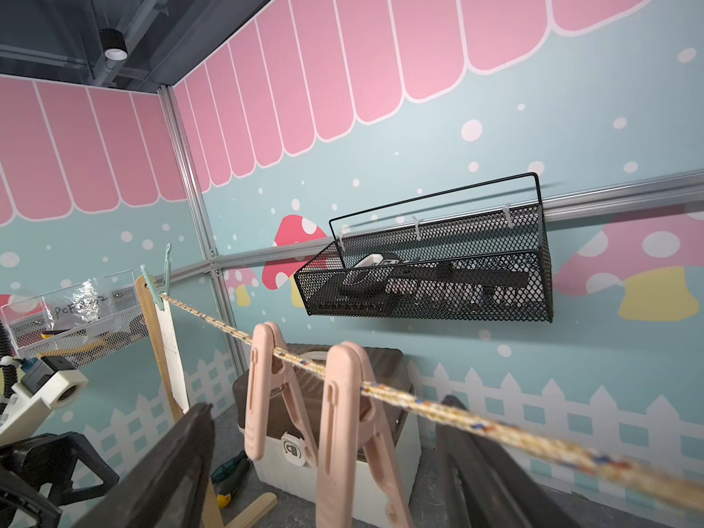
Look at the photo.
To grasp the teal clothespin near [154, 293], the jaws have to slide left.
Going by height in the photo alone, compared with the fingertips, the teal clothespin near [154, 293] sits higher.
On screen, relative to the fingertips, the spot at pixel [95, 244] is higher.
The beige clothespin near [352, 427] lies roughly 1.0 cm from the fingertips.
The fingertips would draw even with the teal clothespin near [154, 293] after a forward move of 25.5 cm.
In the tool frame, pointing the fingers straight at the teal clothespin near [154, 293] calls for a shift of 21.4 cm to the left and 12.3 cm down.
